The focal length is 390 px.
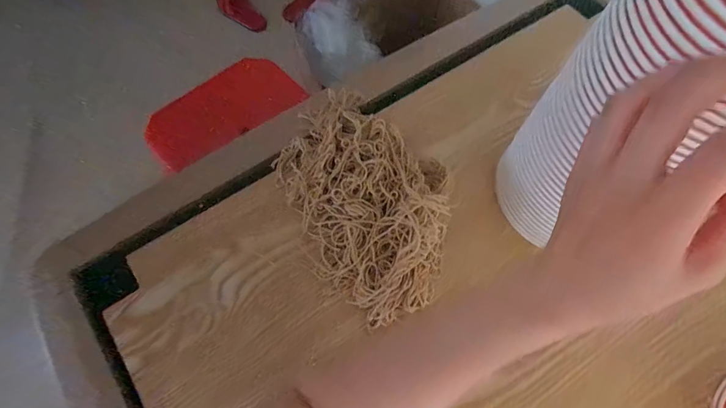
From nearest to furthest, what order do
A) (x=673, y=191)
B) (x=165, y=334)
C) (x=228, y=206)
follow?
(x=673, y=191)
(x=165, y=334)
(x=228, y=206)

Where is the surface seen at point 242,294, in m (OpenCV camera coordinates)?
(-0.126, 0.095, 0.409)

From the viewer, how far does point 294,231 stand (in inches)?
17.09

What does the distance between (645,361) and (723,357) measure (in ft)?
0.276

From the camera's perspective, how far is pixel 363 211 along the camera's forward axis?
0.414m

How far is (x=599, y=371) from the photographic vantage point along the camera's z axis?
0.385 metres

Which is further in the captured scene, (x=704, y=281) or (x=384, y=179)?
(x=384, y=179)

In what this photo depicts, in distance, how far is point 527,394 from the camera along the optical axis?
371 mm

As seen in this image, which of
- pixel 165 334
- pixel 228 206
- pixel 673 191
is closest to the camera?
pixel 673 191

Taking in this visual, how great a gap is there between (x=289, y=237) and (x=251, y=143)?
148 mm

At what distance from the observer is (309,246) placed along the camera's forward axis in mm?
429

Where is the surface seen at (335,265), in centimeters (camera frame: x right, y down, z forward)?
(-2.9, 6.5, 41.4)

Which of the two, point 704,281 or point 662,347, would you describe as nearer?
point 704,281

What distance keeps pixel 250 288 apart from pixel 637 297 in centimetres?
34.1

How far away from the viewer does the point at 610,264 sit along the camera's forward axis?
0.190m

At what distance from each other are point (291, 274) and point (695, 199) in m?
0.348

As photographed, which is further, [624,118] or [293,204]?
[293,204]

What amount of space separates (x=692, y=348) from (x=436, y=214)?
29.5 centimetres

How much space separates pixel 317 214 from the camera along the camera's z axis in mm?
434

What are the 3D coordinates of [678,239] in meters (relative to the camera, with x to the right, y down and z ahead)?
(0.137, 0.016, 0.169)

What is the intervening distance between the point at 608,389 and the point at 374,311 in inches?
9.41

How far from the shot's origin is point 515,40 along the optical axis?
56.7 cm

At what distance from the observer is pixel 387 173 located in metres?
0.417
